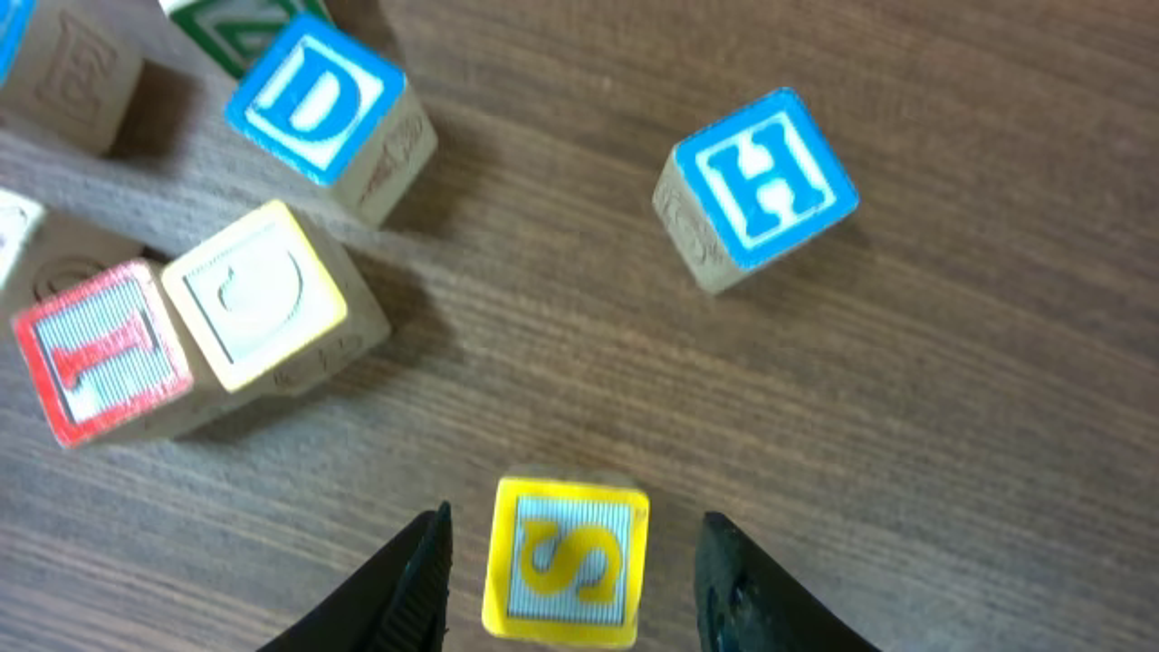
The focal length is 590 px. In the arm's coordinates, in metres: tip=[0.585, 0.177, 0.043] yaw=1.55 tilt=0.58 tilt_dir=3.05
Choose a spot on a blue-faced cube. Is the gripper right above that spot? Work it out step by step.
Blue-faced cube: pixel (754, 191)
Spot straight below the gripper: (569, 520)
Gap right in the image ≈ 0.038 m
Gap up in the image ≈ 0.066 m
Image right, in the arm's axes = (cos(yaw), sin(yaw)) = (cos(1.55), sin(1.55)) = (0.021, 1.000)
Image up, in the arm's axes = (-sin(yaw), cos(yaw)) = (-1.000, 0.021)
Move = gap right × image right + gap up × image up = 0.038 × (0.021, 1.000) + 0.066 × (-1.000, 0.021) = (-0.065, 0.039) m
Goal = tip + move = (0.585, 0.177) + (-0.065, 0.039) = (0.520, 0.216) m
Length of the move = √((-0.065)² + 0.039²) = 0.076 m
Lined up (within 0.02 m)? 0.076 ≥ 0.02, so no
